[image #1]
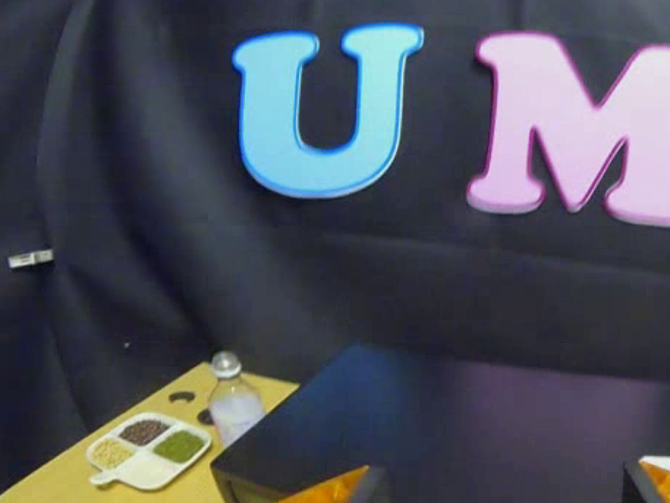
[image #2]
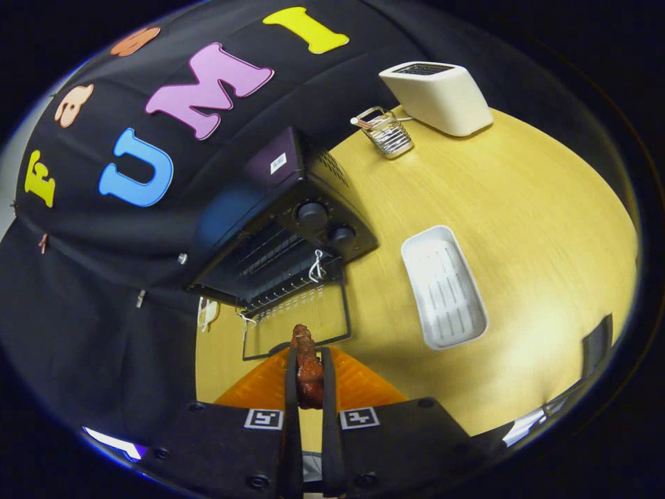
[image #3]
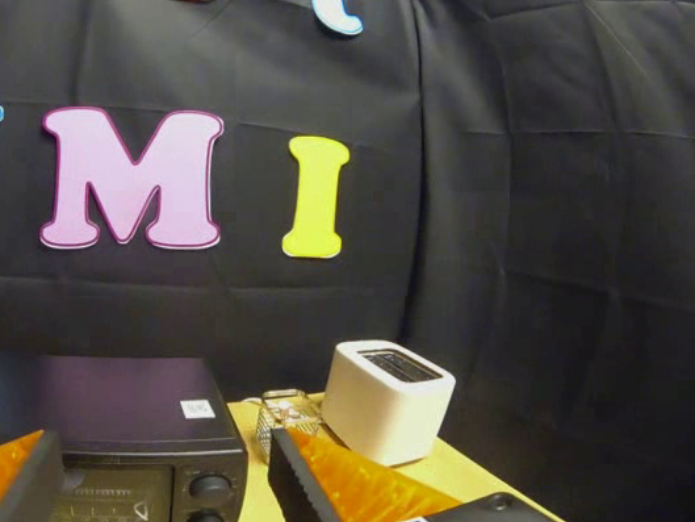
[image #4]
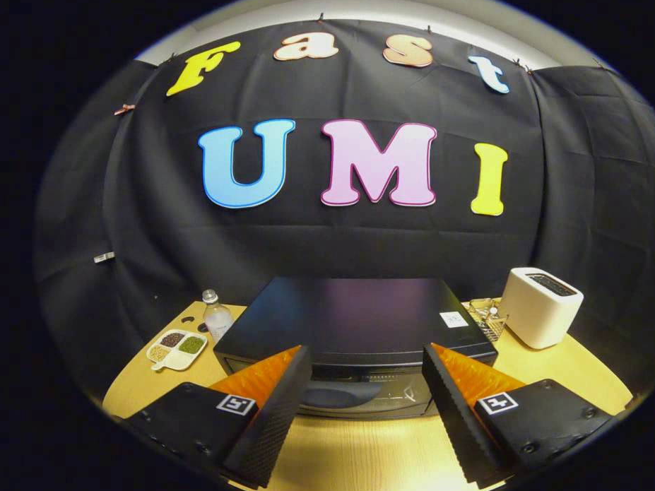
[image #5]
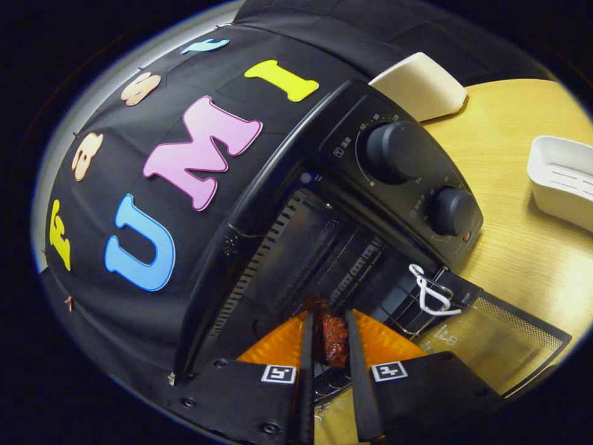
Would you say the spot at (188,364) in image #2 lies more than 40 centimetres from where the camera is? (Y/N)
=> Y
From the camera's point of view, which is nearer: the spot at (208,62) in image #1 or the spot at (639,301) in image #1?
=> spot at (639,301) in image #1
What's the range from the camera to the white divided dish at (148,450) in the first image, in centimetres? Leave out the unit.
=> 56.3
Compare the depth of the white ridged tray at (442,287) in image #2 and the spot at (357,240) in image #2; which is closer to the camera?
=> white ridged tray at (442,287) in image #2
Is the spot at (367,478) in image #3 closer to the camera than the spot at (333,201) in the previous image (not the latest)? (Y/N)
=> Y
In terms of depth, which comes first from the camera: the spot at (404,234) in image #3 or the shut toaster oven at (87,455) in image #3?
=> shut toaster oven at (87,455) in image #3
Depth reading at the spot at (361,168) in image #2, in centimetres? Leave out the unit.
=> 51.6
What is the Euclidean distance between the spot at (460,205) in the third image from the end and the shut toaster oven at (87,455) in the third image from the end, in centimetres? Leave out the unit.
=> 107.8
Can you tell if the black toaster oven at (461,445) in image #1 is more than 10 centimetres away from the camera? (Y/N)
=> Y
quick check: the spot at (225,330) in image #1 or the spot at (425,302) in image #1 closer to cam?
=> spot at (425,302) in image #1
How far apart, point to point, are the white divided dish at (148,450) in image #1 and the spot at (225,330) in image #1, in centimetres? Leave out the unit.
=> 33.6
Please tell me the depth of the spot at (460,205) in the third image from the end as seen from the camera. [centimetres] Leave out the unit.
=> 114.8
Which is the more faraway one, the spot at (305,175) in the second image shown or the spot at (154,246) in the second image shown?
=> spot at (154,246) in the second image shown
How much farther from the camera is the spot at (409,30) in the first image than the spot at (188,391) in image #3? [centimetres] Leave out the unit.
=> 25.1
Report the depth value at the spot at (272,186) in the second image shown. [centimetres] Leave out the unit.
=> 26.9
